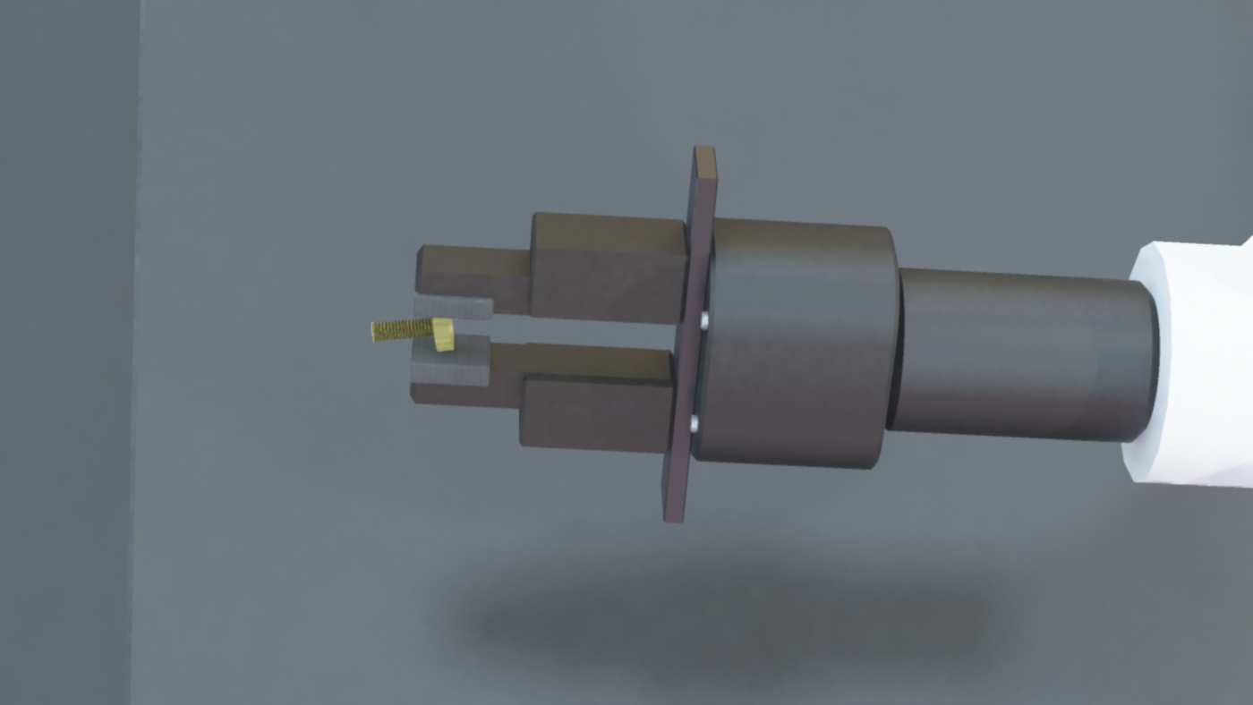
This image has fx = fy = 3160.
> What distance separates the spot at column 310, row 1 from the camera? (in centimeters)
112.4 centimetres
> is the camera less than 60 centimetres away from the bolt at column 416, row 330
Write 1 for yes and 0 for no.
0
> Range to the spot at column 944, row 666? (in centimeters)
104.8 centimetres
> camera to the spot at column 492, row 676 distance pls
(in centimeters)
104.5 centimetres
> I'd like the distance from the camera to the spot at column 522, row 311. (in centimeters)
89.3 centimetres
> How distant is the bolt at column 416, row 330 from the spot at column 522, row 311? (in centimeters)
3.2 centimetres
> What's the distance to the spot at column 1125, row 444 from the camera position? (in centimeters)
93.4 centimetres
> How far back from the lens is the spot at column 659, row 393? (in centimeters)
90.4 centimetres
